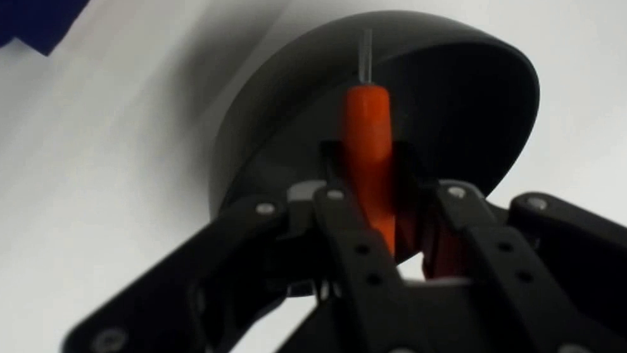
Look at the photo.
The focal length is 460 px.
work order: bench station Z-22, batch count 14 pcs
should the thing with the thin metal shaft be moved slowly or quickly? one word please slowly
The spot at pixel (40, 284) or the spot at pixel (580, 121), which one's closer? The spot at pixel (40, 284)
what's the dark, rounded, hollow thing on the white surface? a black bowl
Taking 11cm as the threshold, is the round near-black bowl near (284, 85) beyond it from the camera? Answer yes or no. Yes
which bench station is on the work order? Z-22
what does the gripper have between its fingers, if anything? an orange-handled tool with a thin metal tip
